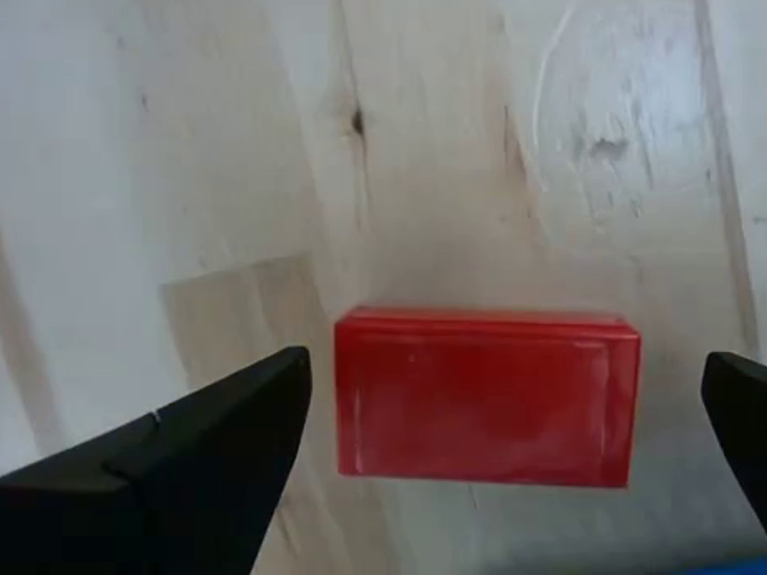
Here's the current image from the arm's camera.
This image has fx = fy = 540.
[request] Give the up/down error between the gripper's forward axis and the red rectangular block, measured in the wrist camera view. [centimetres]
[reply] down: 0.5
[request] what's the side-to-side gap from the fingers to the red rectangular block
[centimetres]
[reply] left: 0.5
